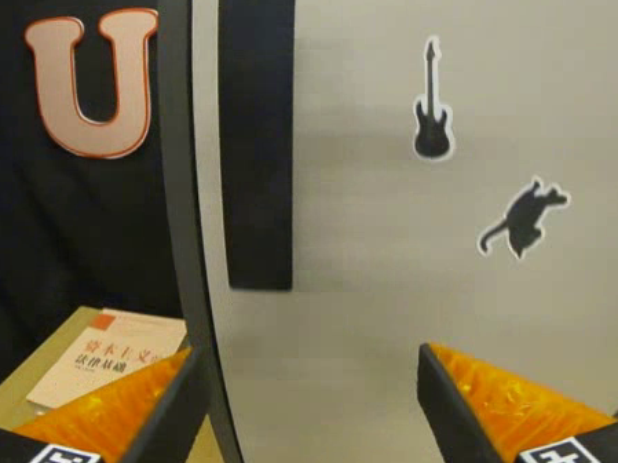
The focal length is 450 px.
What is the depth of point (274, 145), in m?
0.169
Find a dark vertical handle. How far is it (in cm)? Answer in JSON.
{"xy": [247, 199], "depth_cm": 17.6}
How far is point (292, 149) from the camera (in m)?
0.170
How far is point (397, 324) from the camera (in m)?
0.194
